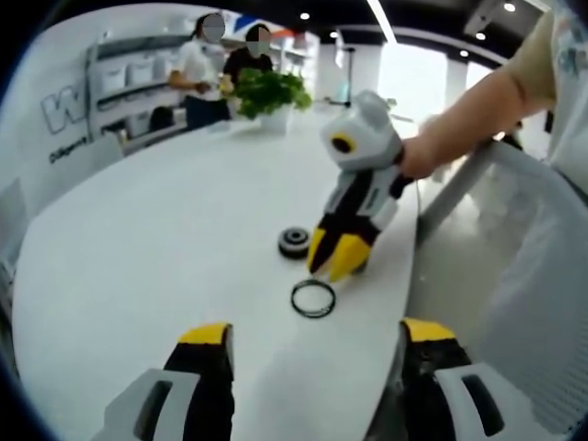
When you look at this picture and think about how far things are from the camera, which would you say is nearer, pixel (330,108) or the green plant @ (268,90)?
green plant @ (268,90)

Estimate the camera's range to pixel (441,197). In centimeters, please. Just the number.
29.6

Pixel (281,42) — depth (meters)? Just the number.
2.625

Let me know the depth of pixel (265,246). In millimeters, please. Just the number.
277

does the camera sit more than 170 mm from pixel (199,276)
yes

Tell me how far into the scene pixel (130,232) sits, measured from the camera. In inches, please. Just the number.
12.1

